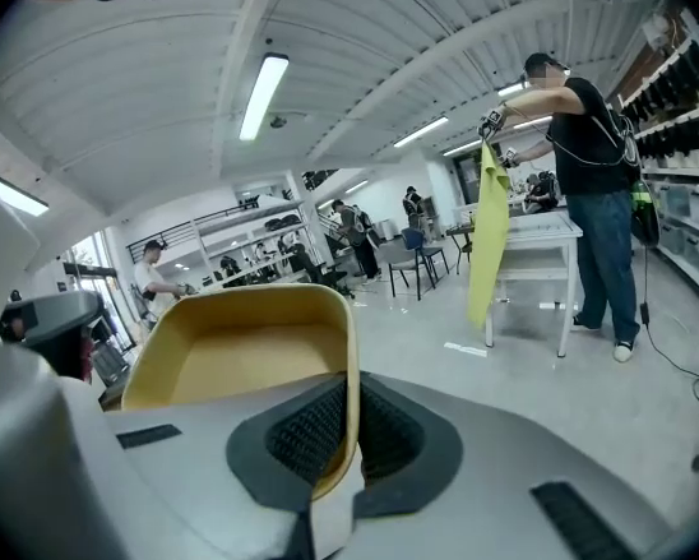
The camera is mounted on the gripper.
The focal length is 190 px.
Calculate the distance from the spot at (531,288) to the spot at (406,374).
a. 1.6 m
b. 1.1 m
a
distance from camera to the spot at (531,288)?
a. 2.4 m
b. 1.5 m
c. 3.7 m
d. 5.7 m
b
What is the direct line distance between the spot at (396,228) and the spot at (302,198)?
a. 5.6 m
b. 2.9 m
b
What's the range from the camera to the spot at (406,374)?
a. 2.0 m
b. 0.8 m
c. 1.3 m
d. 3.0 m
c
Is the spot at (396,228) farther from the camera than the spot at (302,198), or is it the other way around?
a. the spot at (396,228)
b. the spot at (302,198)
a
Compare the spot at (404,291) with the spot at (407,274): which one is closer to the camera?
a. the spot at (404,291)
b. the spot at (407,274)
a
